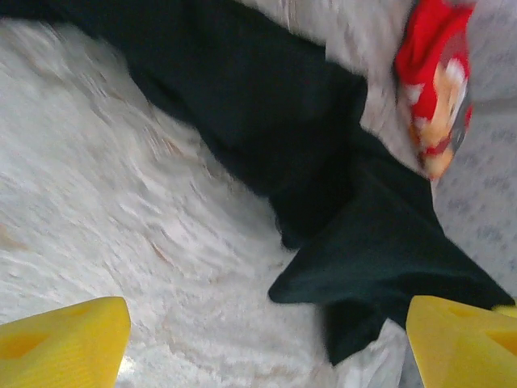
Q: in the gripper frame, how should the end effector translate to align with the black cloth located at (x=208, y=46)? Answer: Left 1.5 inches, up 2.8 inches
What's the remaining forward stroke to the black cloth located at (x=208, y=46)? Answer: About 6.5 inches
